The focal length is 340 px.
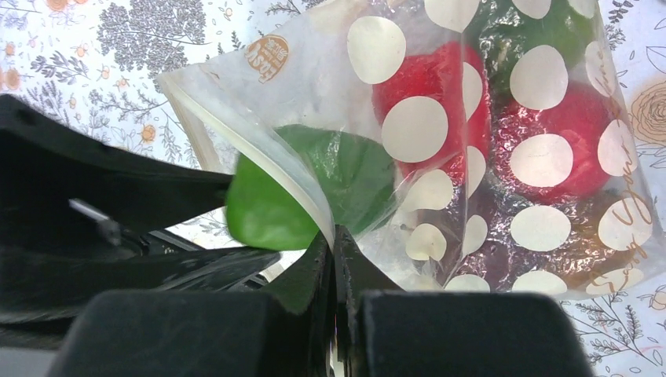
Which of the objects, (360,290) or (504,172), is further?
(504,172)

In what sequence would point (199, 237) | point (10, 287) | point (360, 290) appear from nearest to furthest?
point (360, 290) → point (10, 287) → point (199, 237)

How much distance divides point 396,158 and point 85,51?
0.43 m

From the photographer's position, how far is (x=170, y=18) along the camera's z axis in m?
0.35

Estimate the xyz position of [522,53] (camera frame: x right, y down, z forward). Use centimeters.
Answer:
(8.5, -6.4, 15.3)

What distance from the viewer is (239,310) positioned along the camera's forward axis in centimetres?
3.3

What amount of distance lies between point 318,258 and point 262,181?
0.07 metres

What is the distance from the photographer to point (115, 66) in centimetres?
38.4

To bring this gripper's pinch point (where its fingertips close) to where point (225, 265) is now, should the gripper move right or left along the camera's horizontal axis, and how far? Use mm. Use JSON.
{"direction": "left", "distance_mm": 52}

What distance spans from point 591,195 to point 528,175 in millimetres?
32

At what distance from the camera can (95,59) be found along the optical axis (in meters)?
0.39

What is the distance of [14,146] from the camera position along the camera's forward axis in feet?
0.42

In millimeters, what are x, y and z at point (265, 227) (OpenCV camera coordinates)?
(-35, 17, 168)

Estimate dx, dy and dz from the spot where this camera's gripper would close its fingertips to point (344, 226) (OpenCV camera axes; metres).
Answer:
(0.004, -0.004, -0.007)

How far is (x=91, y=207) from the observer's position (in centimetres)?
16.6

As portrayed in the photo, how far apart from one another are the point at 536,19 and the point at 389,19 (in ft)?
0.22

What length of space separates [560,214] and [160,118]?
1.237 ft

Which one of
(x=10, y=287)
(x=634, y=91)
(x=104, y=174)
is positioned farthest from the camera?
(x=634, y=91)

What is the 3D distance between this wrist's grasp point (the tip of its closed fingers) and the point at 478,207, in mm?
78

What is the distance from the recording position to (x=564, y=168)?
0.16 meters

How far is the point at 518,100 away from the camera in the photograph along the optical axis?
6.20 inches

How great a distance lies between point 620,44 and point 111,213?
0.33m

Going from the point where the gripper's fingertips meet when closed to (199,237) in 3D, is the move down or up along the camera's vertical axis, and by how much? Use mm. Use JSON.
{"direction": "down", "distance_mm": 31}

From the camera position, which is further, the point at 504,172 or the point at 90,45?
the point at 90,45

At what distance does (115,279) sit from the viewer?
5.05 inches

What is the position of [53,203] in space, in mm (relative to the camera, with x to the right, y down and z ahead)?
(-125, 5, 148)

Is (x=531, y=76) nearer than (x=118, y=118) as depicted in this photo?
Yes
